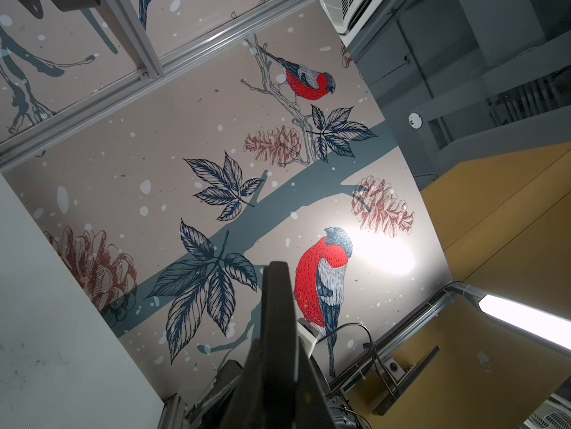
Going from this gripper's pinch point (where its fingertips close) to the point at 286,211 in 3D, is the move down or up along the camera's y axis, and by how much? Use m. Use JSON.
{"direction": "up", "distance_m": 0.059}

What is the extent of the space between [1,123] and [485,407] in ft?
5.801

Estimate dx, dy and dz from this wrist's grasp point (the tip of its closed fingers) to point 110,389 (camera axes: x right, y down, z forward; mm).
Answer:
(-357, 288, 393)

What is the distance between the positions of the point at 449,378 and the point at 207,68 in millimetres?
1338

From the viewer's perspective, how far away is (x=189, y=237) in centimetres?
66.1

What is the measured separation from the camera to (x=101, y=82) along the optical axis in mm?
562

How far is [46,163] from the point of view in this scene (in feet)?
1.921

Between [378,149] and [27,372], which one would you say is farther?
[378,149]

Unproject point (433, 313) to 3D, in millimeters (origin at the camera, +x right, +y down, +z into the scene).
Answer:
(501, 312, 849)

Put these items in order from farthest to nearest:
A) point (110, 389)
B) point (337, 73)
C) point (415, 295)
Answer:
point (415, 295)
point (337, 73)
point (110, 389)

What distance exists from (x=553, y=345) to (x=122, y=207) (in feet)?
3.564

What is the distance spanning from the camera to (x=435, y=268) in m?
0.861

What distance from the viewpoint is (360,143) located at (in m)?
0.746

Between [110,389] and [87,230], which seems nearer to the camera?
[110,389]

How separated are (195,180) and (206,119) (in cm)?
16.1

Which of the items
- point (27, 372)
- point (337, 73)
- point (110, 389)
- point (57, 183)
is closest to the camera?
point (27, 372)

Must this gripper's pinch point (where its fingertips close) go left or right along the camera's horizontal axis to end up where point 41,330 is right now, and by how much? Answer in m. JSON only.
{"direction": "left", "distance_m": 0.433}

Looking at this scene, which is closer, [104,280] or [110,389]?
[110,389]

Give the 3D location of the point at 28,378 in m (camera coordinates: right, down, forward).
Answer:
(-0.399, 0.237, 0.361)

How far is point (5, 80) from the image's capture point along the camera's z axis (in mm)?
423

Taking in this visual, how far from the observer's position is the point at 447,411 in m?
0.983

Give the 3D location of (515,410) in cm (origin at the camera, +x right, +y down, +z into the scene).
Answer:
(95.1, 75.9, 106.2)

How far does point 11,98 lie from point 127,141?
0.213 metres

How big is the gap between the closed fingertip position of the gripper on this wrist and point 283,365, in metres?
0.026

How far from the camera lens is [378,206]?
77.4 cm

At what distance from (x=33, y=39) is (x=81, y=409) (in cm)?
60.8

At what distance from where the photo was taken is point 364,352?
82.0 centimetres
